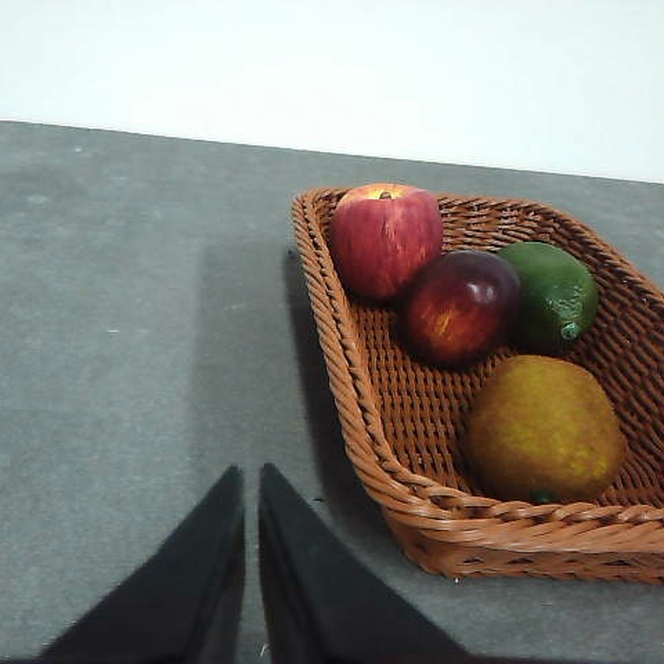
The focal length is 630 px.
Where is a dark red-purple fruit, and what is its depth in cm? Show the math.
Pixel: (458, 306)
Edges: (422, 359), (499, 256)
Size in the image = √((499 - 422)² + (359 - 256)²) = 129 px
Physical size ≈ 6.9 cm
Depth = focal length · physical size / size in the image = 630 · 6.9 / 129 = 33.7 cm
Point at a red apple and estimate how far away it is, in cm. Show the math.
Pixel: (386, 238)
Edges: (376, 185), (398, 293)
Size in the image = √((398 - 376)² + (293 - 185)²) = 110 px
Physical size ≈ 7.0 cm
Depth = focal length · physical size / size in the image = 630 · 7.0 / 110 = 40.1 cm
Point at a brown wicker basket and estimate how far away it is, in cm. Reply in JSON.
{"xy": [410, 477], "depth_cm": 20.4}
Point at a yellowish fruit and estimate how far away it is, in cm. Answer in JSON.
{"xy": [544, 425], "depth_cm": 25.1}
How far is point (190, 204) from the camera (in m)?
0.549
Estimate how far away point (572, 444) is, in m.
0.245
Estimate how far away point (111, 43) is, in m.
0.649
